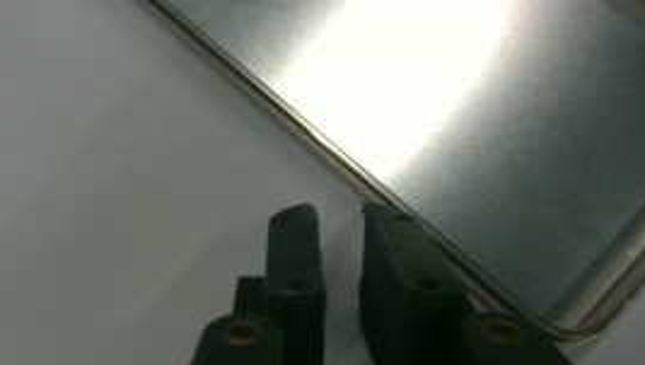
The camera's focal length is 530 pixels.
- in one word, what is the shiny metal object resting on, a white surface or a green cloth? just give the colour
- white
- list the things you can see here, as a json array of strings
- ["shiny metal tray", "white surface", "black gripper fingers"]
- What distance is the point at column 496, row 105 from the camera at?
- 106 millimeters
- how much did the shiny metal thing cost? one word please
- unknown
